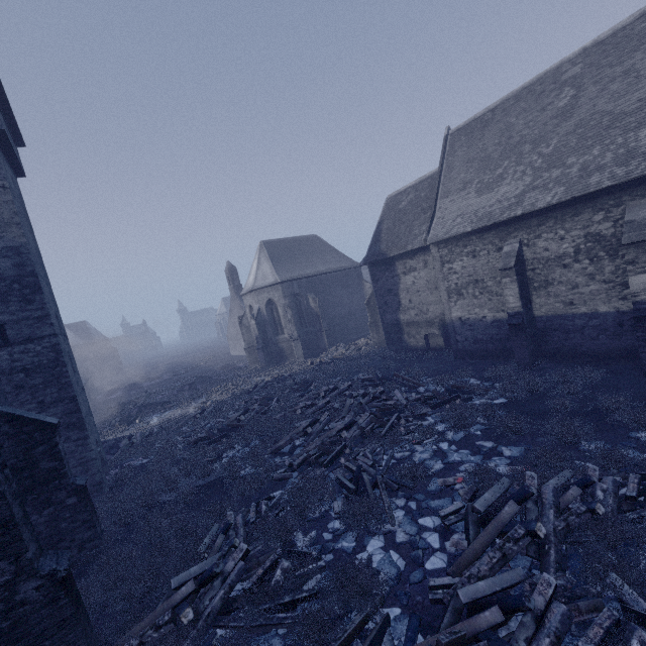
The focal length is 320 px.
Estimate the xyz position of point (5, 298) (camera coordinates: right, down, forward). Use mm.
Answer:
(-11018, -858, 11211)

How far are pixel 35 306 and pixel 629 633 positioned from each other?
16784 mm

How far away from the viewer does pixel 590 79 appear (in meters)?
13.4

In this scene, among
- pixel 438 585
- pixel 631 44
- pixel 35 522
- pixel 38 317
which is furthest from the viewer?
pixel 631 44

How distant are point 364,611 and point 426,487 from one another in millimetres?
3606

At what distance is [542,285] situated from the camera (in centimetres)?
1441

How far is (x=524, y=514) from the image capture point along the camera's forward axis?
6.65 metres

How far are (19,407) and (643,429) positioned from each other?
1930 centimetres

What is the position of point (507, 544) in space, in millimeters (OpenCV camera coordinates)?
(3237, 3893, 5676)

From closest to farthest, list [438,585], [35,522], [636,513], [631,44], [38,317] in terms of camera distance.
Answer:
[438,585], [636,513], [35,522], [38,317], [631,44]

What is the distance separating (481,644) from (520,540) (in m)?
2.01

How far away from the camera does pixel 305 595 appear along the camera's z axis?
5.80m

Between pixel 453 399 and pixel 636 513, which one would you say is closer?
pixel 636 513

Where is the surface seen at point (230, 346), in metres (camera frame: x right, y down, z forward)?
(-14.23, 3.66, 49.78)

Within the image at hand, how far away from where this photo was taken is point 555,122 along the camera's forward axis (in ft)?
46.6

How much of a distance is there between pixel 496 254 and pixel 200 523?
1626 cm

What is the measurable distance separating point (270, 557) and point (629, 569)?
6.32 m

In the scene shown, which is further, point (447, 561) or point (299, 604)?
point (447, 561)

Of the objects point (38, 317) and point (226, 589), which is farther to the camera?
point (38, 317)

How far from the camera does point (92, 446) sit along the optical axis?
1230cm

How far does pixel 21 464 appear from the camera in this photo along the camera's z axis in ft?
27.1

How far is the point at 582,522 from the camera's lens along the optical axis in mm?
5984

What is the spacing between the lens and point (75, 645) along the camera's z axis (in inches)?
211
